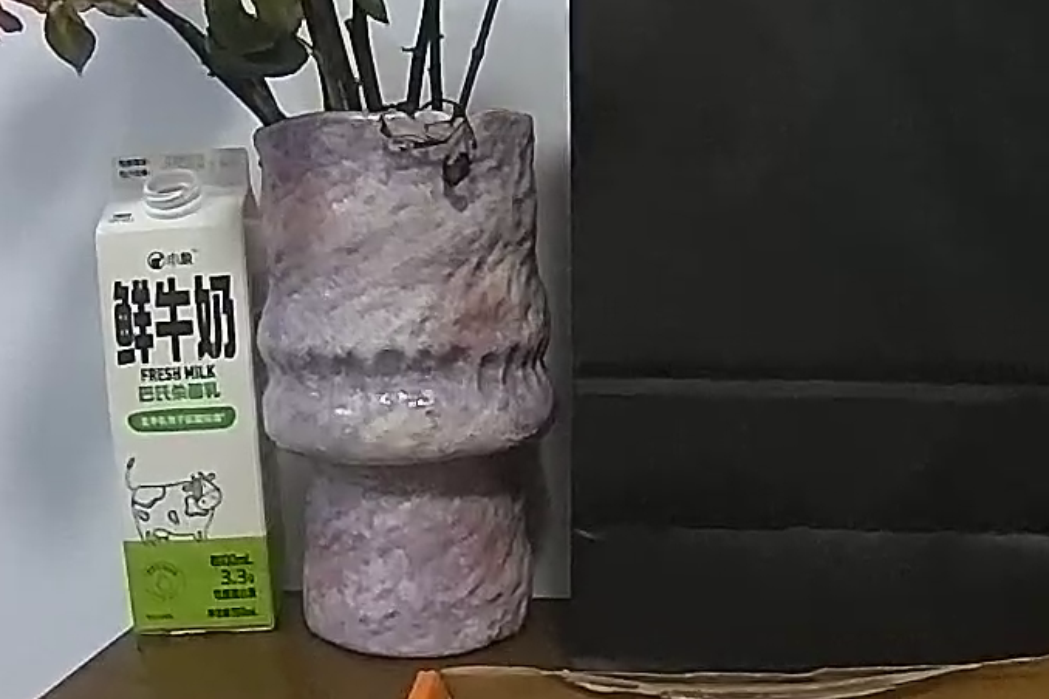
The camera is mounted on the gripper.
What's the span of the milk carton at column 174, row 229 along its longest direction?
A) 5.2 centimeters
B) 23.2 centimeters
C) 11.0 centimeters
B) 23.2 centimeters
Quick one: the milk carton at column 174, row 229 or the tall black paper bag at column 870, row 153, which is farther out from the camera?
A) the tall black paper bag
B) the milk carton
B) the milk carton
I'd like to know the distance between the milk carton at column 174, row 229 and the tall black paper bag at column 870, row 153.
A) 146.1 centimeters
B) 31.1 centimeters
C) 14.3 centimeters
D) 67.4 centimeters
B) 31.1 centimeters
